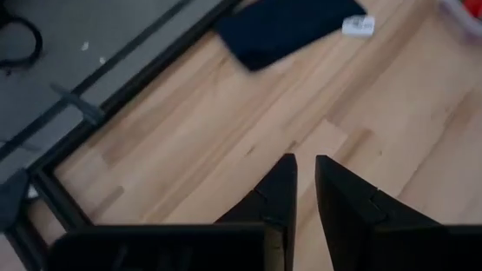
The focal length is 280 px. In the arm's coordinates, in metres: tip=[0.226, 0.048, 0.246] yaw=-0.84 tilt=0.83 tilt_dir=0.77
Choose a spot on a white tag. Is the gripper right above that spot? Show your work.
White tag: at (358, 27)
Where the gripper would land: (297, 235)
Gap right in the picture ≈ 0.108 m
Gap up in the picture ≈ 0.315 m
Picture right, in the arm's axes = (cos(yaw), sin(yaw)) = (cos(-0.84), sin(-0.84)) = (0.667, -0.745)
Picture up, in the arm's axes = (-sin(yaw), cos(yaw)) = (0.745, 0.667)
Move = gap right · picture right + gap up · picture up = 0.108 · (0.667, -0.745) + 0.315 · (0.745, 0.667) = (0.307, 0.130) m
New position = tip + move = (0.226, 0.048) + (0.307, 0.130) = (0.533, 0.178) m
Distance to move = √(0.307² + 0.130²) = 0.333 m
Lined up (within 0.02 m)? 0.333 ≥ 0.02, so no
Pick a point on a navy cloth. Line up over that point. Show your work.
Navy cloth: at (304, 10)
Where the gripper would land: (297, 235)
Gap right in the picture ≈ 0.021 m
Gap up in the picture ≈ 0.347 m
Picture right, in the arm's axes = (cos(yaw), sin(yaw)) = (cos(-0.84), sin(-0.84)) = (0.667, -0.745)
Picture up, in the arm's axes = (-sin(yaw), cos(yaw)) = (0.745, 0.667)
Move = gap right · picture right + gap up · picture up = 0.021 · (0.667, -0.745) + 0.347 · (0.745, 0.667) = (0.273, 0.216) m
New position = tip + move = (0.226, 0.048) + (0.273, 0.216) = (0.499, 0.264) m
Distance to move = √(0.273² + 0.216²) = 0.348 m
Lined up before moving (within 0.02 m)? 0.348 ≥ 0.02, so no
